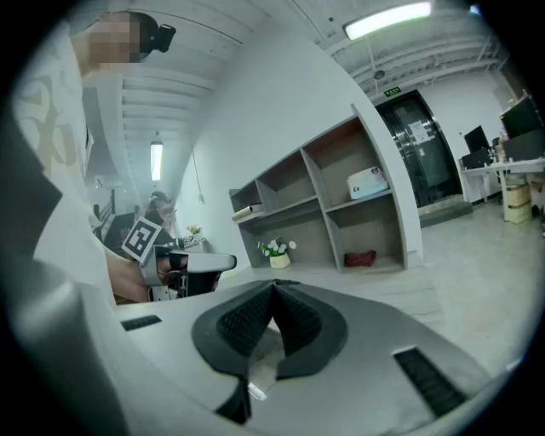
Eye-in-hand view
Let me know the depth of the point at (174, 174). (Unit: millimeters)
2505 mm
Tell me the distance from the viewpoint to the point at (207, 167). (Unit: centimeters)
143.9 cm
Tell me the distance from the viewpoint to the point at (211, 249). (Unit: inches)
72.1 in
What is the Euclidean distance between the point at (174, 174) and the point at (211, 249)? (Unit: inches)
84.2 in
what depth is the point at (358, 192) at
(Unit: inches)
15.8 in
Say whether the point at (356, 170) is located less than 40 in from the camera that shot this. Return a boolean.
True
